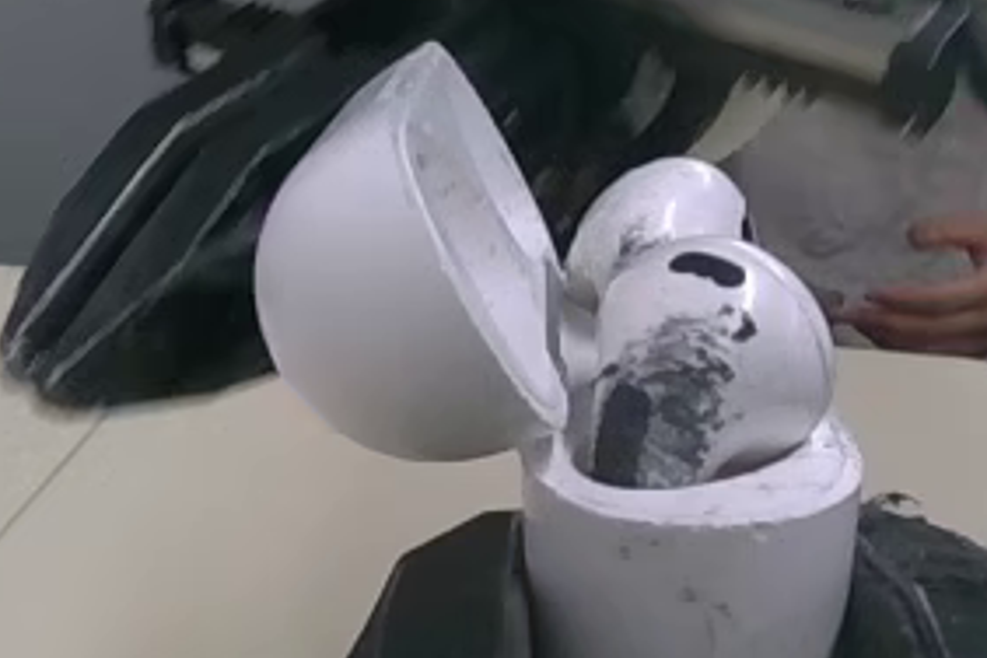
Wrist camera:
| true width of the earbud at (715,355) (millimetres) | 14 |
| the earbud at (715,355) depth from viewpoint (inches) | 3.1 |
